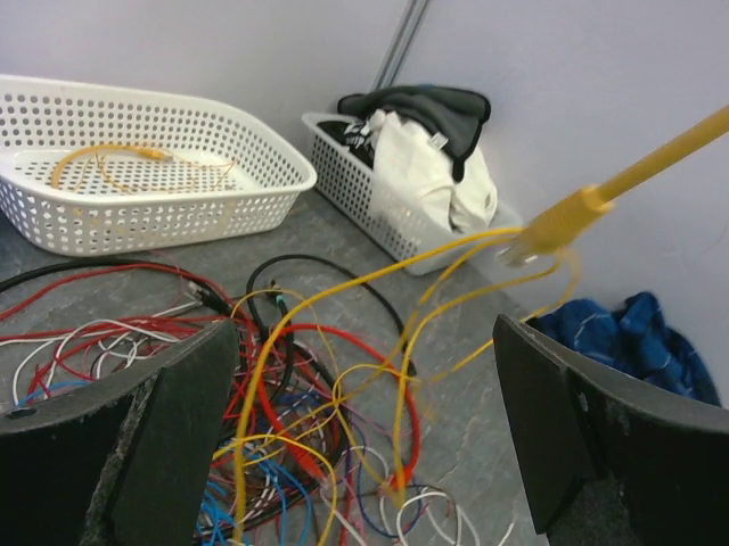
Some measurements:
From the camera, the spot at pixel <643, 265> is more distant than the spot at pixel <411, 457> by 0.25 m.
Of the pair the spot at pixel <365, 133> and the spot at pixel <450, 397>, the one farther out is the spot at pixel <365, 133>.
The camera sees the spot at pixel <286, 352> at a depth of 0.43 m.
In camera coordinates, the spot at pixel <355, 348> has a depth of 0.49 m.
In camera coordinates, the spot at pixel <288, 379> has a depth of 0.39 m.
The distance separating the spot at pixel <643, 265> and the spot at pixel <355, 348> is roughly 0.46 m.
